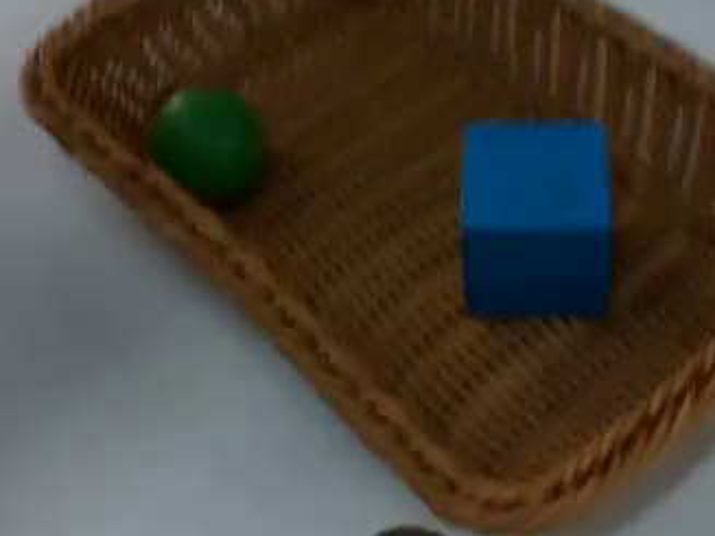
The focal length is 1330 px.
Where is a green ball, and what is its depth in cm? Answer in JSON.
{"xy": [208, 134], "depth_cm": 49.4}
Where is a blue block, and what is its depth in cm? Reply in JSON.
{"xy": [538, 200], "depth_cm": 44.0}
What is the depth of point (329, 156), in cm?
53.5
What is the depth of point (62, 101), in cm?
49.6
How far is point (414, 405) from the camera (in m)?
0.453
